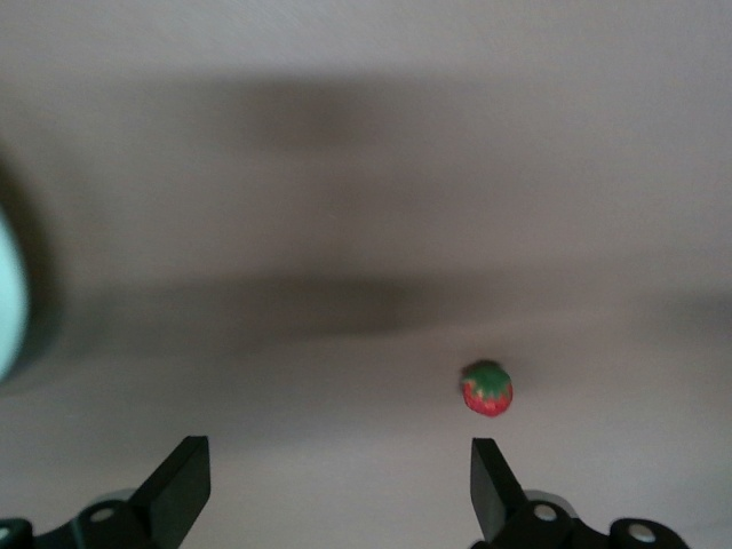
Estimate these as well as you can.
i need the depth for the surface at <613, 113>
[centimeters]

About 22.6 cm

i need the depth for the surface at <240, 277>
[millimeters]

About 240 mm

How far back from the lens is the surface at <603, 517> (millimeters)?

About 394 mm

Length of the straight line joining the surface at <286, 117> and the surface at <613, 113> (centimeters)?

About 16.6 cm

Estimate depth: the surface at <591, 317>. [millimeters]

About 286 mm

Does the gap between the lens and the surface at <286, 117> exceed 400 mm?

No

